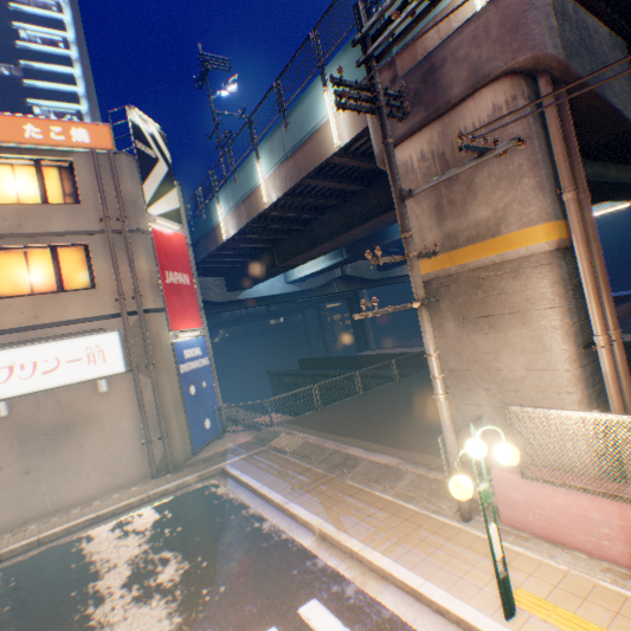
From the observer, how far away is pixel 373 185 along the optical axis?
51.2 feet

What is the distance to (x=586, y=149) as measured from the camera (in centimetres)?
942

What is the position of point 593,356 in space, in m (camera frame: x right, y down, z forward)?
(5.24, 0.77, 7.26)

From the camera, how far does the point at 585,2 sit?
7.42 meters

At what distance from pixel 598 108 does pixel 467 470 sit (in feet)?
25.9

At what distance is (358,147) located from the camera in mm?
12508

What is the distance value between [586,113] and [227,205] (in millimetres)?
15304

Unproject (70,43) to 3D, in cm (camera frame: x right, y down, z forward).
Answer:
(-2566, -2855, 3861)

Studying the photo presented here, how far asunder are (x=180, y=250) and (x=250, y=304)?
16.5 m

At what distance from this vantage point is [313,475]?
10593 millimetres

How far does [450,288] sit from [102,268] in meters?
11.5

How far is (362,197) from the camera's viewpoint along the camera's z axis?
1620 cm

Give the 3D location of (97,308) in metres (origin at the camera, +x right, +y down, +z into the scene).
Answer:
(-7.48, -0.26, 12.85)

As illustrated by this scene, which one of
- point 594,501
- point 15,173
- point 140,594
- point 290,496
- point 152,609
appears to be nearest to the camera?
point 594,501

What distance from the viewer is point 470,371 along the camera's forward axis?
856cm

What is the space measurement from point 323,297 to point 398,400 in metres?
39.5

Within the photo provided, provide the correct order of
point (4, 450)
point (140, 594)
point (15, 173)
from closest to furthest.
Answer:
1. point (140, 594)
2. point (4, 450)
3. point (15, 173)

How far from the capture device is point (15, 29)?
36069 mm

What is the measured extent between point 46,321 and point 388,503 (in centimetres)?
1156

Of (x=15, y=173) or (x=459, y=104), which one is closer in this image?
(x=459, y=104)

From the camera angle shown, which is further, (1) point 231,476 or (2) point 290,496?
(1) point 231,476

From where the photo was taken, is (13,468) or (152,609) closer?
(152,609)

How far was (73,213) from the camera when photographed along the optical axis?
12776 mm
